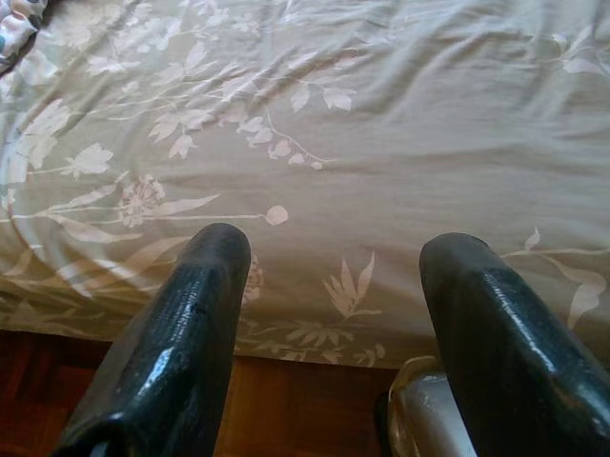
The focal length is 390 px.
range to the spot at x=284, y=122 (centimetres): 40.7
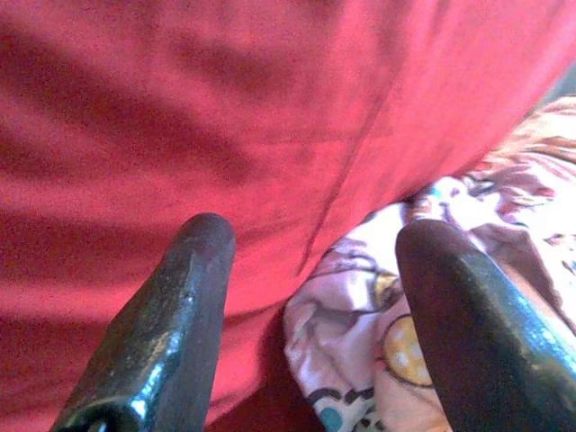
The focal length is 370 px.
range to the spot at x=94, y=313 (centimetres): 15.1
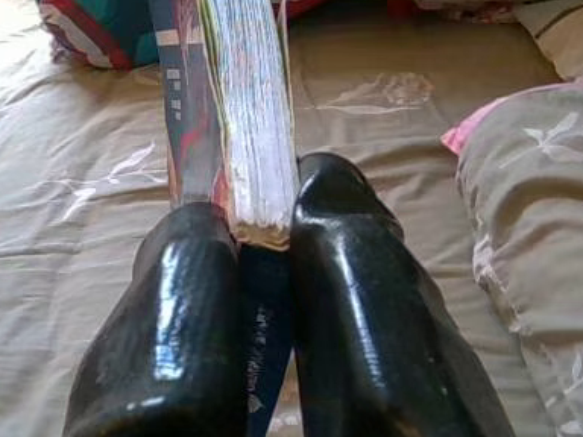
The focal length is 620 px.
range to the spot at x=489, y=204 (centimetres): 53.3
